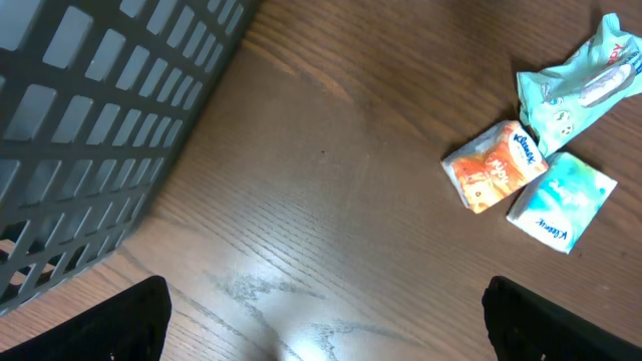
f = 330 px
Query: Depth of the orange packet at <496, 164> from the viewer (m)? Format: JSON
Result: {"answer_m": 0.272}
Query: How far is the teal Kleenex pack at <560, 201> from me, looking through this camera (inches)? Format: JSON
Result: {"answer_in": 10.7}
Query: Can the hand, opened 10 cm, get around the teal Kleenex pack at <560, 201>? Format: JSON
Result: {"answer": true}
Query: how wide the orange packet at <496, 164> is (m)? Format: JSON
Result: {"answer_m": 0.074}
